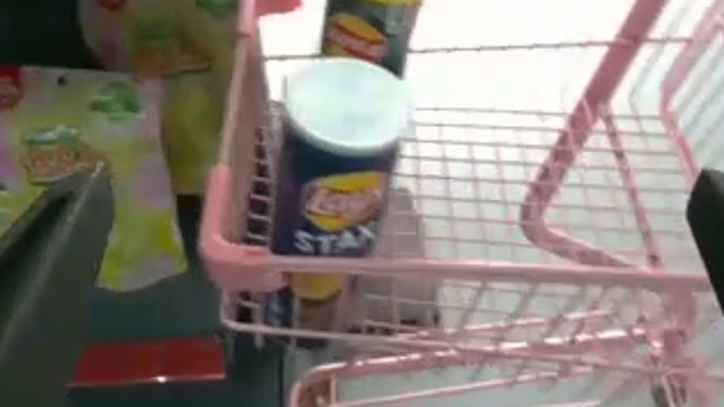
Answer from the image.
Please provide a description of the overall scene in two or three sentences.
A pink wire shopping cart occupies much of the view and holds a dark blue cylindrical can with a pale lid, with another dark can near the top of the image. Yellow-green packages lie on a dark surface to the left of the cart. The image is somewhat blurred, and dark gripper fingers are visible at the left and right edges.
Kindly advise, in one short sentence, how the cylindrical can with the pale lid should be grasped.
Grip it gently around its sides and lift it straight up, so that it clears the wires without being crushed.
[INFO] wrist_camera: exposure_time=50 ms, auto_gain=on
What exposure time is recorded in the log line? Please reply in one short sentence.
The recorded exposure time is 50 ms.
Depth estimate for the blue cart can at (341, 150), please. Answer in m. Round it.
0.38
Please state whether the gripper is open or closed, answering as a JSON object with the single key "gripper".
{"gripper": "open"}
